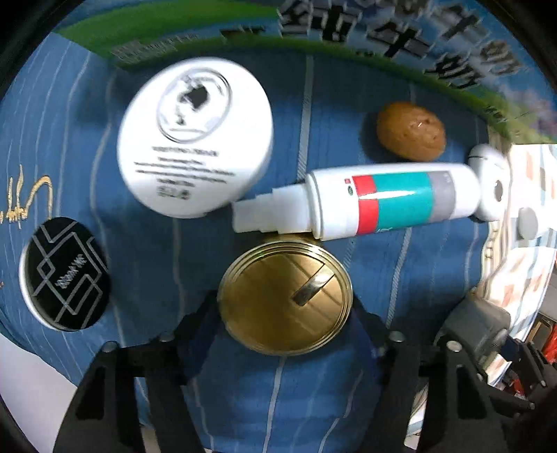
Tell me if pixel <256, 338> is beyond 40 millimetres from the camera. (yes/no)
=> Yes
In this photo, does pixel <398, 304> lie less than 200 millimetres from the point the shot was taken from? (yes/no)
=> Yes
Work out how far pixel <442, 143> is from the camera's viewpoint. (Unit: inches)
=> 2.9 inches
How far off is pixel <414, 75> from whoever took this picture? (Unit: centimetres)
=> 7.6 centimetres
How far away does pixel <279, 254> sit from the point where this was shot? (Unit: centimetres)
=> 9.2 centimetres
